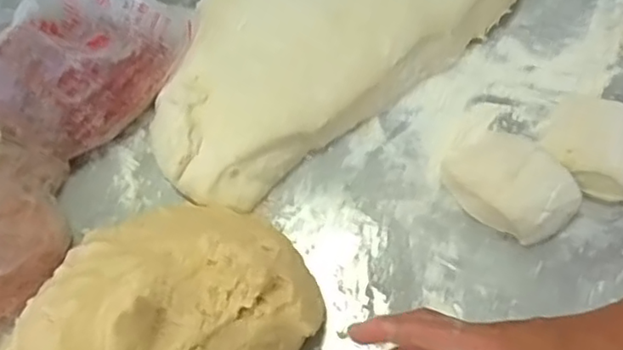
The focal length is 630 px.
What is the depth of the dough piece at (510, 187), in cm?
60.8
